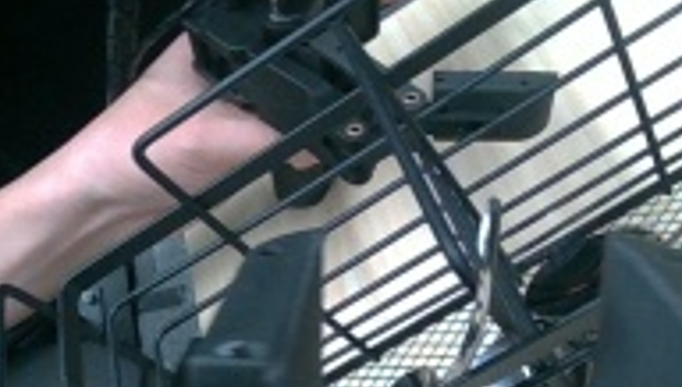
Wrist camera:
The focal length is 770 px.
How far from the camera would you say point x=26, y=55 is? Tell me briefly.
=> The z-distance from the camera to point x=26, y=55 is 111.9 cm.
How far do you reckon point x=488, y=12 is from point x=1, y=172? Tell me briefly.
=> The vector from point x=488, y=12 to point x=1, y=172 has a length of 119.3 cm.
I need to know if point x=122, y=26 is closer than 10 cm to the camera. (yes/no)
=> no
